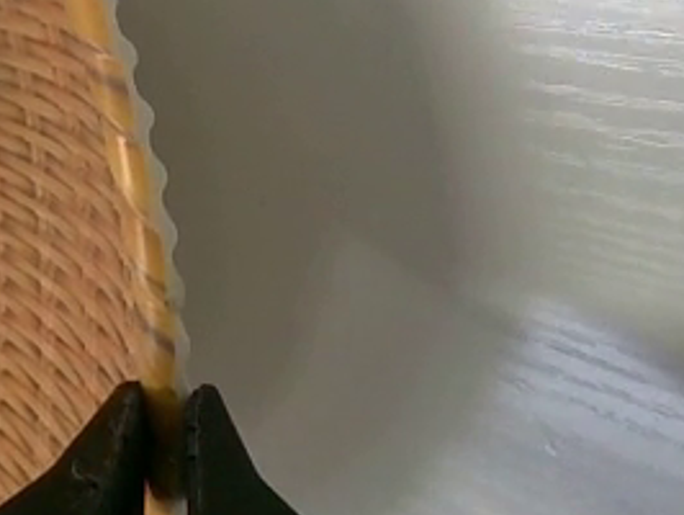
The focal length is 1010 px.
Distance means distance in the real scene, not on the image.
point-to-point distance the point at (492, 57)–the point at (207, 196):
7 cm.
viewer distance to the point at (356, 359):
19 cm.
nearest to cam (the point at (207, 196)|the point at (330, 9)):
The point at (330, 9).
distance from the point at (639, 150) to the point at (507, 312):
3 cm.
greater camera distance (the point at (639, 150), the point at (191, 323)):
The point at (191, 323).
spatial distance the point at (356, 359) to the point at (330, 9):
6 cm.
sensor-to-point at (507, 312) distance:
17 cm.
